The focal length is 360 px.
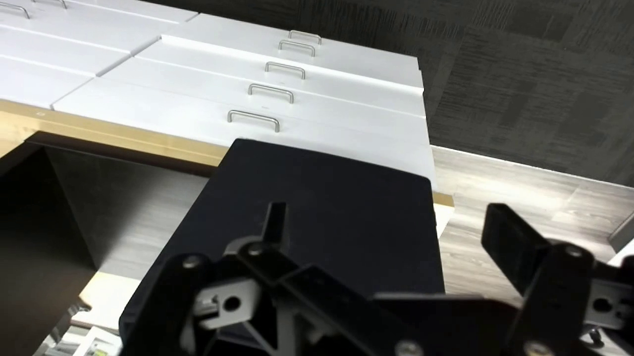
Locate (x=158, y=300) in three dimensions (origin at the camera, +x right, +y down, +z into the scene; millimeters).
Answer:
(-40, 31, 91)

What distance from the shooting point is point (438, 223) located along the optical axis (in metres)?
0.658

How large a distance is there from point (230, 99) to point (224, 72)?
145mm

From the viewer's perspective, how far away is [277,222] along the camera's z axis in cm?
13.7

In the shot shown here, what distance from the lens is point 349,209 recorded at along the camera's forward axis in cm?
49.0

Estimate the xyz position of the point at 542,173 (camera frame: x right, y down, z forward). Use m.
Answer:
(0.986, -0.027, 1.605)

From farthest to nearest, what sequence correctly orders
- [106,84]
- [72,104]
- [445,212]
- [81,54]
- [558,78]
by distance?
1. [558,78]
2. [81,54]
3. [106,84]
4. [72,104]
5. [445,212]

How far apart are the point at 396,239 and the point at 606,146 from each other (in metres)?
1.502

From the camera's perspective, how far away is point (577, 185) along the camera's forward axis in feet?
5.321

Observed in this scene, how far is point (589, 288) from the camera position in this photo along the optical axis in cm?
9.2

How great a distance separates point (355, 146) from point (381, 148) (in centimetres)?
5.7

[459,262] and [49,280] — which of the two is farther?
[459,262]

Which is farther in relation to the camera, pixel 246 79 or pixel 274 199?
pixel 246 79

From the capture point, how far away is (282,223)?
0.449 feet

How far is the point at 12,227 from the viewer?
638 mm

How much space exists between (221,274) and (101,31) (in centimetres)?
115.6

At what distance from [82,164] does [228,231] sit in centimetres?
42.8

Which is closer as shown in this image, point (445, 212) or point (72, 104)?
point (445, 212)

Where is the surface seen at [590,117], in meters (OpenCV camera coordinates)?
(1.057, -0.240, 1.418)

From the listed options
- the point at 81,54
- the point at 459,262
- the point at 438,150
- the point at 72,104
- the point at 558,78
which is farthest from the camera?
the point at 459,262

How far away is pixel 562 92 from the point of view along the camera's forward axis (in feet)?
4.503

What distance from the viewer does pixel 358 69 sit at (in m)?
1.075

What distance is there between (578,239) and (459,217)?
0.601 meters
